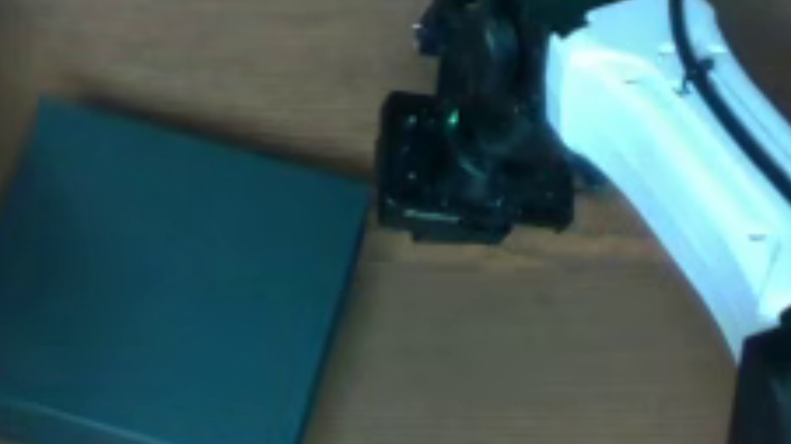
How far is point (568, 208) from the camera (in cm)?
82.6
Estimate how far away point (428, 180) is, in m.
0.812
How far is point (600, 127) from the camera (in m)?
0.627
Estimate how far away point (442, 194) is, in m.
0.811
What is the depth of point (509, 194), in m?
0.798
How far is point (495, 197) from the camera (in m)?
0.800
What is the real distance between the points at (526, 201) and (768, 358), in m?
0.329
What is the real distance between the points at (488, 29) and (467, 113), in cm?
11.2
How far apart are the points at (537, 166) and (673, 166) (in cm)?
18.8
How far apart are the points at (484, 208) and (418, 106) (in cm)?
6.3
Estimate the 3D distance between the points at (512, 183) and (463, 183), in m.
0.026
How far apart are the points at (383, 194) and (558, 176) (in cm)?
9.6
